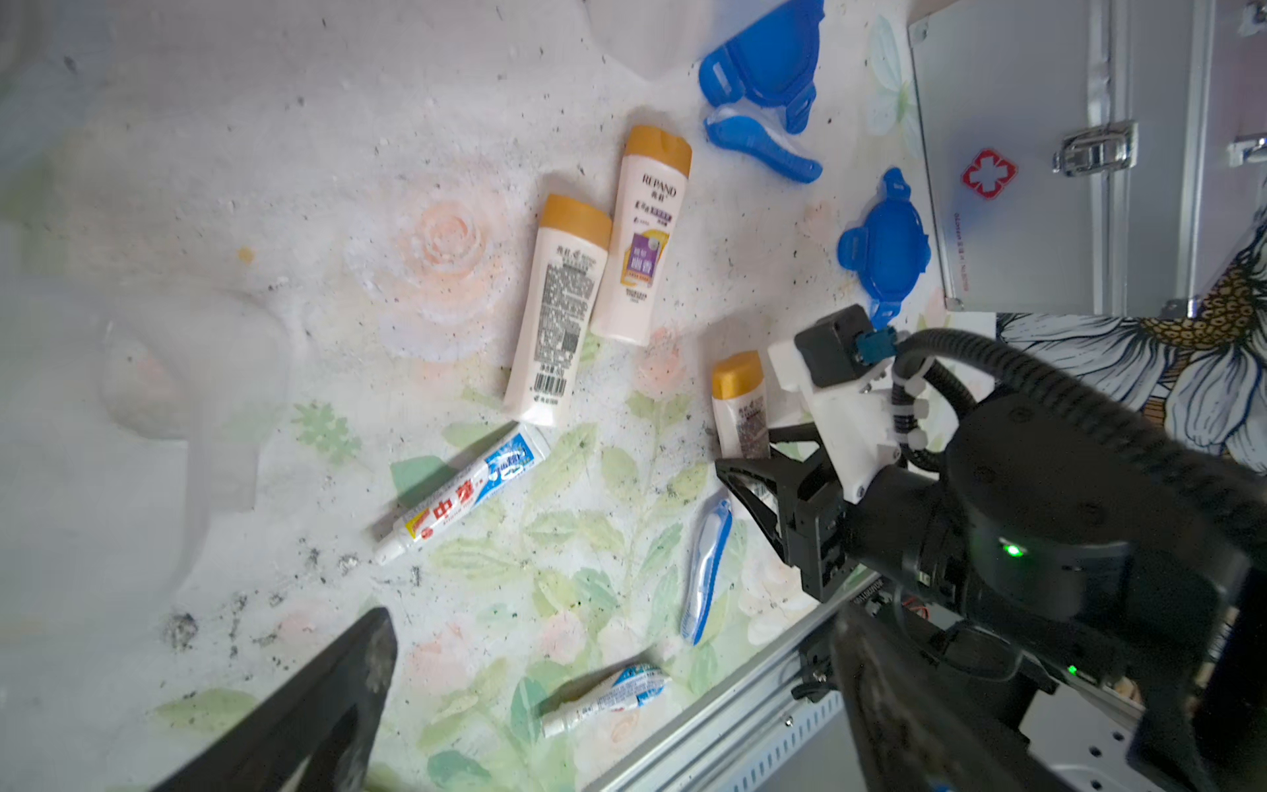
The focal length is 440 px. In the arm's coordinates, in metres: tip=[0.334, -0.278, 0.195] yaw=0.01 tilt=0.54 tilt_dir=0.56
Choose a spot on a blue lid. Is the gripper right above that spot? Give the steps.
Blue lid: at (763, 64)
Spot straight below the gripper: (475, 417)
Offset right in the picture ≈ 0.204 m
Offset up in the picture ≈ 0.208 m
Picture right, in the arm's axes = (cos(yaw), sin(yaw)) = (cos(0.01), sin(0.01)) = (1.000, 0.010)
Picture up, in the arm's axes = (-sin(yaw), cos(yaw)) = (-0.010, 1.000)
Move = offset right × picture right + offset up × picture up = 0.204 × (1.000, 0.010) + 0.208 × (-0.010, 1.000) = (0.202, 0.210) m
Goal = tip + move = (0.334, -0.278) + (0.202, 0.210) = (0.536, -0.068) m
Distance to move = √(0.202² + 0.210²) = 0.291 m
Lined up (within 0.02 m)? 0.291 ≥ 0.02, so no
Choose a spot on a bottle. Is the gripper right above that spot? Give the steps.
Bottle: at (657, 155)
Spot straight below the gripper: (475, 417)
Offset right in the picture ≈ 0.109 m
Offset up in the picture ≈ 0.140 m
Picture right, in the arm's axes = (cos(yaw), sin(yaw)) = (cos(0.01), sin(0.01)) = (1.000, 0.010)
Picture up, in the arm's axes = (-sin(yaw), cos(yaw)) = (-0.010, 1.000)
Move = offset right × picture right + offset up × picture up = 0.109 × (1.000, 0.010) + 0.140 × (-0.010, 1.000) = (0.108, 0.141) m
Goal = tip + move = (0.334, -0.278) + (0.108, 0.141) = (0.442, -0.137) m
Distance to move = √(0.108² + 0.141²) = 0.178 m
Lined up (within 0.02 m)? 0.178 ≥ 0.02, so no
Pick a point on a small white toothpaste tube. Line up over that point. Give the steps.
Small white toothpaste tube: at (635, 686)
Spot straight below the gripper: (475, 417)
Offset right in the picture ≈ 0.097 m
Offset up in the picture ≈ -0.200 m
Picture right, in the arm's axes = (cos(yaw), sin(yaw)) = (cos(0.01), sin(0.01)) = (1.000, 0.010)
Picture up, in the arm's axes = (-sin(yaw), cos(yaw)) = (-0.010, 1.000)
Move = offset right × picture right + offset up × picture up = 0.097 × (1.000, 0.010) + (-0.200) × (-0.010, 1.000) = (0.099, -0.199) m
Goal = tip + move = (0.334, -0.278) + (0.099, -0.199) = (0.433, -0.477) m
Distance to move = √(0.099² + (-0.199)²) = 0.222 m
Lined up before moving (within 0.02 m)? 0.222 ≥ 0.02, so no
